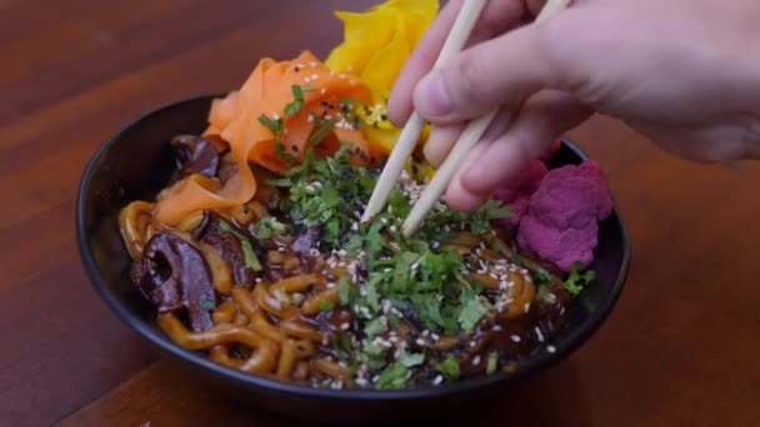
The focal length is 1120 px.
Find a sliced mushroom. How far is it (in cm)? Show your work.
Pixel: (178, 279)
Opposite edges: (154, 236), (208, 327)
Size in pixels = sqrt((208 - 154)**2 + (327 - 236)**2) = 106 px
Physical size ~ 3.5 cm
Depth = focal length * physical size / size in pixels = 1120 * 3.5 / 106 = 37.0 cm
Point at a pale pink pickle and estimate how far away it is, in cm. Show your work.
Pixel: (566, 215)
Opposite edges: (545, 257), (593, 161)
Size in pixels = sqrt((593 - 545)**2 + (257 - 161)**2) = 107 px
Physical size ~ 3.7 cm
Depth = focal length * physical size / size in pixels = 1120 * 3.7 / 107 = 38.7 cm
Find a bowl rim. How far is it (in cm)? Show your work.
Pixel: (315, 392)
Opposite edges: (83, 261), (578, 347)
Size in pixels = sqrt((578 - 83)**2 + (347 - 261)**2) = 502 px
Physical size ~ 14.9 cm
Depth = focal length * physical size / size in pixels = 1120 * 14.9 / 502 = 33.2 cm
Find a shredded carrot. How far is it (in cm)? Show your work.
Pixel: (260, 136)
Opposite edges: (155, 219), (343, 74)
Size in pixels = sqrt((343 - 155)**2 + (219 - 74)**2) = 237 px
Physical size ~ 8.7 cm
Depth = focal length * physical size / size in pixels = 1120 * 8.7 / 237 = 41.1 cm
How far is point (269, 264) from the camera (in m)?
0.381
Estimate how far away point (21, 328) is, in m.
0.388
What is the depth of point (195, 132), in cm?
44.2
